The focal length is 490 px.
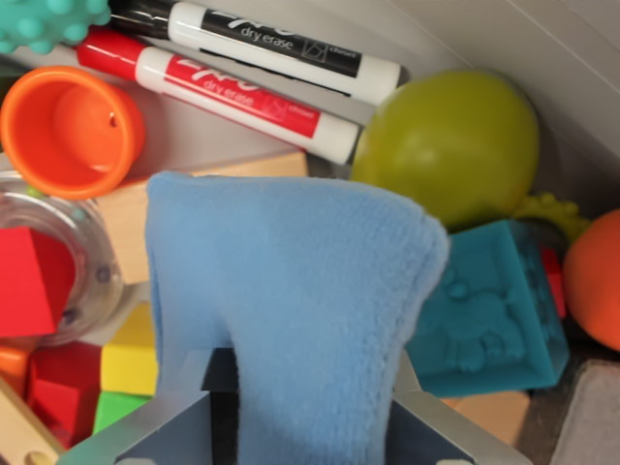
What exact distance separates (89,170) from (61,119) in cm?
2.4

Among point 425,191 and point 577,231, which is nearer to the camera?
point 425,191

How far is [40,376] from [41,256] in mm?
61

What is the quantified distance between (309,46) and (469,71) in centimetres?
6.3

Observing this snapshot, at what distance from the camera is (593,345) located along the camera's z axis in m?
0.197

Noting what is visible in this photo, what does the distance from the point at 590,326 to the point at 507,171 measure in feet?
0.241

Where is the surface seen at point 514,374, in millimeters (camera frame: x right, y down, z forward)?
(67, 48, 169)

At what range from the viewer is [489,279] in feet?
0.539

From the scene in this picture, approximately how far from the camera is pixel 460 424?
86mm

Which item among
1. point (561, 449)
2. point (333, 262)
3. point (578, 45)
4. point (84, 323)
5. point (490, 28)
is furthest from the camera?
point (84, 323)

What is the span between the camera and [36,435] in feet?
0.709

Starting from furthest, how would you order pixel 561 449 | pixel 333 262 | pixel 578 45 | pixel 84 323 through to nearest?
pixel 84 323 > pixel 561 449 > pixel 578 45 > pixel 333 262

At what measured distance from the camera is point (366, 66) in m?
0.197

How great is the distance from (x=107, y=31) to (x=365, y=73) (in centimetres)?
10.5

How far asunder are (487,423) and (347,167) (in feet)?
0.428

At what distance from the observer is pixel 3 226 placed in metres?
0.217

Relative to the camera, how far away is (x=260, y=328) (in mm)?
96

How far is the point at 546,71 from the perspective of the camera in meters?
0.161

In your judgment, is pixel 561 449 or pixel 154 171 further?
pixel 154 171

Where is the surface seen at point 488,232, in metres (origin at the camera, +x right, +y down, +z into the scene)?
(0.058, 0.000, 0.166)

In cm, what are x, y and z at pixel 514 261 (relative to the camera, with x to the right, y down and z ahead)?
(6.4, 0.9, 15.9)

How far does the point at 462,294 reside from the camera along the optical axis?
0.552 feet

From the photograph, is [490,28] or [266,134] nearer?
[490,28]
